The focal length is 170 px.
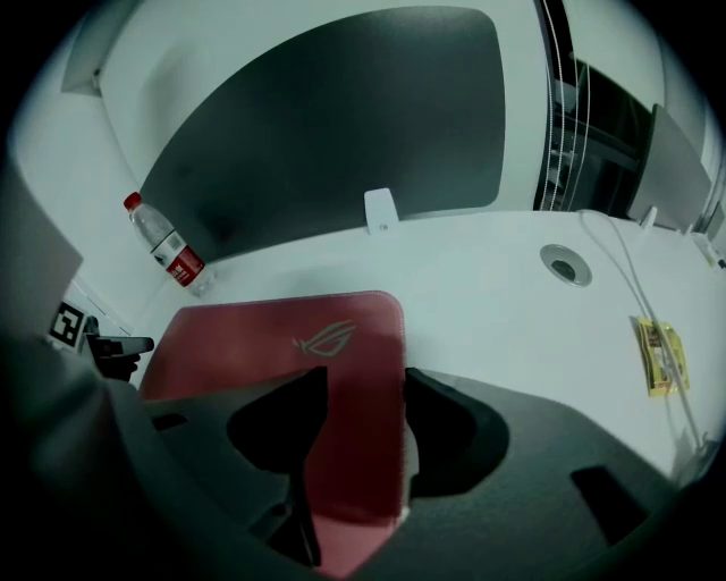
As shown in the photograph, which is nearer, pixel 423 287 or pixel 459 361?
pixel 459 361

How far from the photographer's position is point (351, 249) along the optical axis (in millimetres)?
217

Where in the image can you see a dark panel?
[342,115]

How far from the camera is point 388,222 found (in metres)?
0.213

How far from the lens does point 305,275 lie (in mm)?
207

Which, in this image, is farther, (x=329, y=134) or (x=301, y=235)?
(x=301, y=235)

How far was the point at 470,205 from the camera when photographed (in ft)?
0.619

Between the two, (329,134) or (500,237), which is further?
(500,237)

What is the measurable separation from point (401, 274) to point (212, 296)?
31.6 cm

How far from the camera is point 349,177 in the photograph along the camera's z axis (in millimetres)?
182

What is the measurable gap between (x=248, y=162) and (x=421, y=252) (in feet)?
0.799

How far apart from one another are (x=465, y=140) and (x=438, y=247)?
12.4cm

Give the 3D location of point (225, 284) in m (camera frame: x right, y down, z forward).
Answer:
(-0.247, -0.004, 0.253)

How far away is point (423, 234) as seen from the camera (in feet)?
0.657

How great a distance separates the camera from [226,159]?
6.19 inches

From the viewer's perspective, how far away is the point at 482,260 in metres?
0.154

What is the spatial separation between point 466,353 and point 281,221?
28.1 cm

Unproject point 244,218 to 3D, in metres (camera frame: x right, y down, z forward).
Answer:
(-0.195, -0.110, 0.232)
